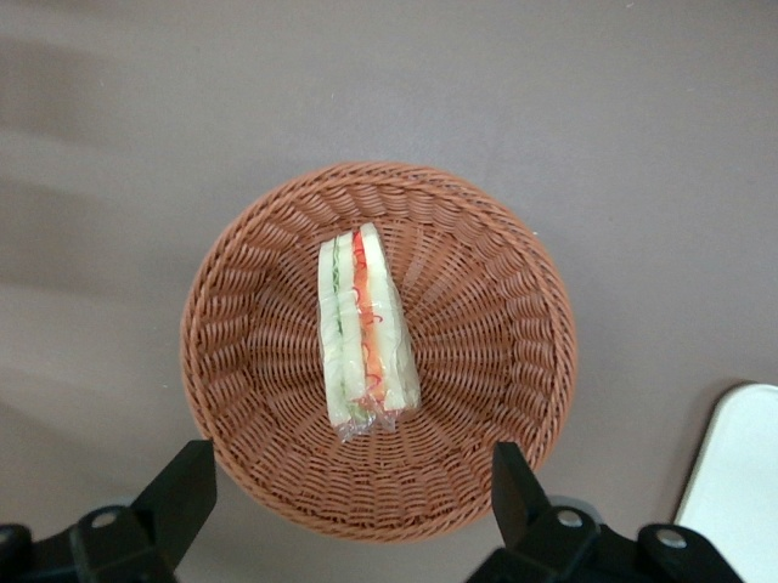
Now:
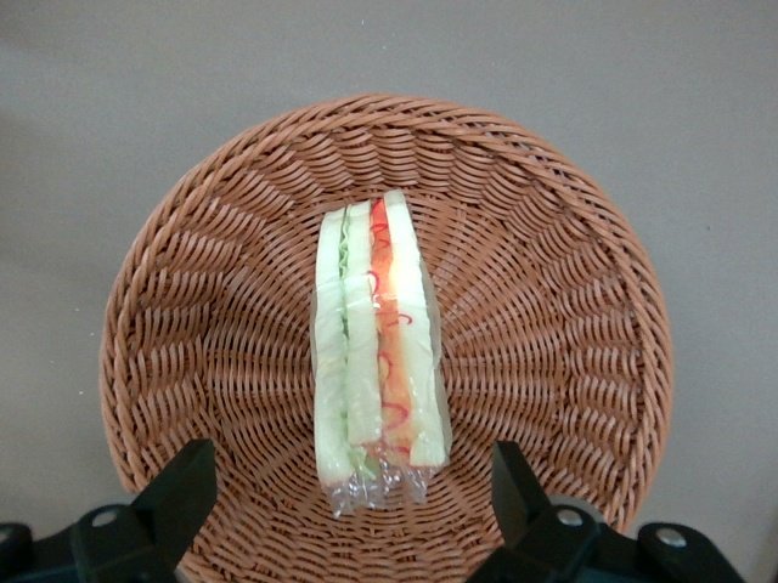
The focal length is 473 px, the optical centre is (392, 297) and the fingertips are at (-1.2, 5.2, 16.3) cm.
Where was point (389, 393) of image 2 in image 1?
[369, 368]
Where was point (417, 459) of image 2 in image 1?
[388, 406]
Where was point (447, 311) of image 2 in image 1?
[416, 304]
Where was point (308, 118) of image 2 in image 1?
[300, 185]
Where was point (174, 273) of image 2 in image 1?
[222, 298]
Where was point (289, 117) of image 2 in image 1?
[288, 185]
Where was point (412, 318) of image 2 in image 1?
[382, 318]
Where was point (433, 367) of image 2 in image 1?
[395, 349]
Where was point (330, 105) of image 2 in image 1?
[315, 173]
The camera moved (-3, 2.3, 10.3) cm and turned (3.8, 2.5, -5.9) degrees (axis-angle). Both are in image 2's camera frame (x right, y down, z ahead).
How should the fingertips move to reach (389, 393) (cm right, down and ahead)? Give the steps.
Match in image 1: (369, 368)
Lens distortion: small
Corrected for the turn = (369, 368) rotated by (-3.8, -2.5, 5.9) degrees = (339, 397)
Parallax in x = 339 − 389 = -50 px
Pixels from centre = 339 − 392 = -53 px
Depth = (focal length × move right − pixels from centre × move ahead) ÷ parallax = (473 × (-3) − (-53) × 10.3) ÷ (-50) = (-1419 − (-545.9)) ÷ (-50) = -873.1 ÷ (-50) = 17.5 cm
Right of the camera = (x − centre x) × depth ÷ focal length = (389 − 392) × 17.5 ÷ 473 = -0.1 cm
Down from the camera = (y − centre y) × depth ÷ focal length = (393 − 297) × 17.5 ÷ 473 = 3.6 cm
Offset = (right, down, depth) − fingertips = (-0.1, 3.6, 17.5) − (-1.2, 5.2, 16.3) = (1.1, -1.6, 1.2) cm
Would the fingertips close on that exact spot? maybe
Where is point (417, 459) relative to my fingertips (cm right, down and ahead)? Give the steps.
Match in image 1: (388, 406)
Lens distortion: small
Corrected for the turn = (388, 406) rotated by (-3.8, -2.5, 5.9) degrees = (354, 438)
Parallax in x = 354 − 417 = -63 px
Pixels from centre = 354 − 392 = -38 px
Depth = (focal length × move right − pixels from centre × move ahead) ÷ parallax = (473 × (-3) − (-38) × 10.3) ÷ (-63) = (-1419 − (-391.4)) ÷ (-63) = -1027.6 ÷ (-63) = 16.3 cm
Right of the camera = (x − centre x) × depth ÷ focal length = (417 − 392) × 16.3 ÷ 473 = 0.9 cm
Down from the camera = (y − centre y) × depth ÷ focal length = (459 − 297) × 16.3 ÷ 473 = 5.6 cm
Offset = (right, down, depth) − fingertips = (0.9, 5.6, 16.3) − (-1.2, 5.2, 16.3) = (2.1, 0.4, 0.0) cm
Would the fingertips close on that exact spot? maybe
